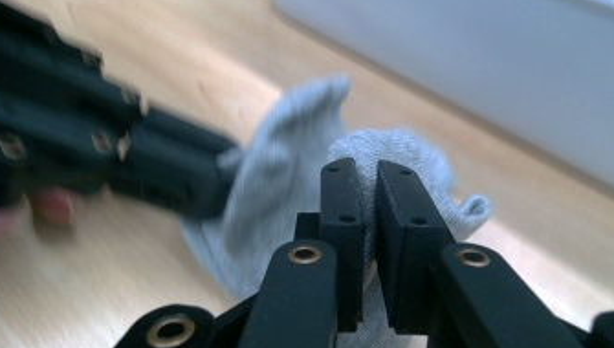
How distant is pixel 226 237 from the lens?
0.130 m

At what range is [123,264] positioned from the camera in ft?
0.522

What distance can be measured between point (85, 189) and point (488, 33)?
154mm

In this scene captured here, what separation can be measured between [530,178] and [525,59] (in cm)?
5.4

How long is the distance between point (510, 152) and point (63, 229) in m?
0.198

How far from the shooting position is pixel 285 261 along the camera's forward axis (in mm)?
68

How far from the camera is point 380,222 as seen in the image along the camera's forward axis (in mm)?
93

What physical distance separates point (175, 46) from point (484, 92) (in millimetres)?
172

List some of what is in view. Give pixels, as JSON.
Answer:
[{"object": "cloth", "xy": [285, 171]}]

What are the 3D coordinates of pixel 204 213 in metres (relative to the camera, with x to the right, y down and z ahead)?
(-0.033, 0.013, 0.131)

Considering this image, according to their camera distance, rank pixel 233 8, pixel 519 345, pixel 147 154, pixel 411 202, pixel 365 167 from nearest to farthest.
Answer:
1. pixel 519 345
2. pixel 411 202
3. pixel 365 167
4. pixel 147 154
5. pixel 233 8

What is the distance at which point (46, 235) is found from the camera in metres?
0.168

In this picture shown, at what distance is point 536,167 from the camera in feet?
0.571

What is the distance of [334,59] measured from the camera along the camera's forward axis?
222 millimetres

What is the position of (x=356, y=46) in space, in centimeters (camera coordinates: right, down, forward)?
(2.7, -6.8, 21.3)

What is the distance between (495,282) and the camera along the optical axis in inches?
2.38

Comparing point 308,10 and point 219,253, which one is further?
point 308,10

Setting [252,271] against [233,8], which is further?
[233,8]
